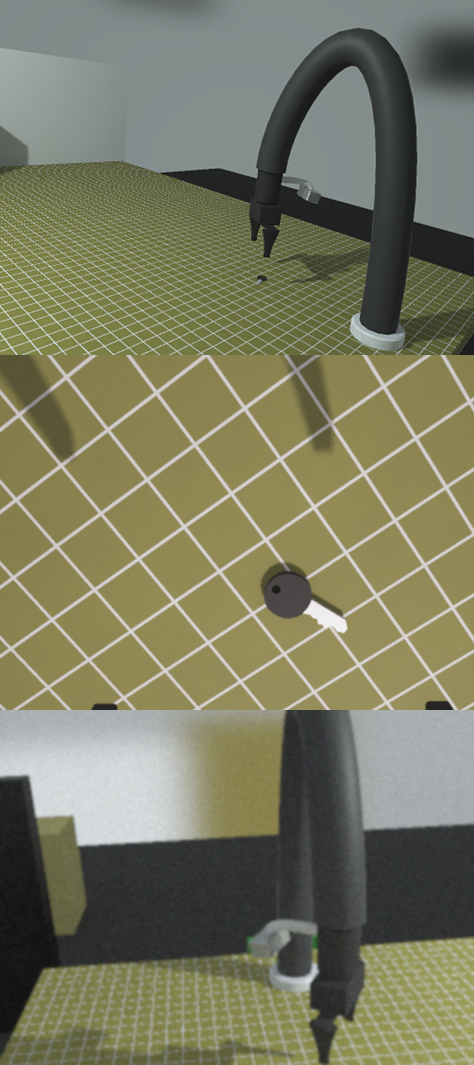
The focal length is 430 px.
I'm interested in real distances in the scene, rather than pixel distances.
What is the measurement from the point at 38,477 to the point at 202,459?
0.225 ft

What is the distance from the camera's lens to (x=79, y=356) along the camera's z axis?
0.555 ft

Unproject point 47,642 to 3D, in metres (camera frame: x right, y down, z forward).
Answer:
(-0.086, 0.051, 0.207)

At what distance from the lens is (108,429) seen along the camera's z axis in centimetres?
17.7

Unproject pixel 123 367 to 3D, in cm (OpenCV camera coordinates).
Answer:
(-4.4, -6.5, 16.9)

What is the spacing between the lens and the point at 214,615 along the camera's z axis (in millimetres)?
199

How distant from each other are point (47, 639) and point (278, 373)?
15.7 centimetres

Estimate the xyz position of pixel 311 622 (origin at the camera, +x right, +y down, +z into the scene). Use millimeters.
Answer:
(34, 41, 197)

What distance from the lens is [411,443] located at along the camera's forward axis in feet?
0.562

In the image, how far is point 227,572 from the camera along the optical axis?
192 mm

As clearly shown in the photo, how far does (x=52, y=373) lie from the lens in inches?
6.76

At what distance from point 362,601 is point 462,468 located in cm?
7.1

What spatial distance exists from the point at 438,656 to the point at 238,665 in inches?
3.68

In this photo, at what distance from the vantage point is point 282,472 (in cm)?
17.8

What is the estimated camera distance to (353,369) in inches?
6.47

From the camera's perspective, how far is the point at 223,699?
21.1 centimetres
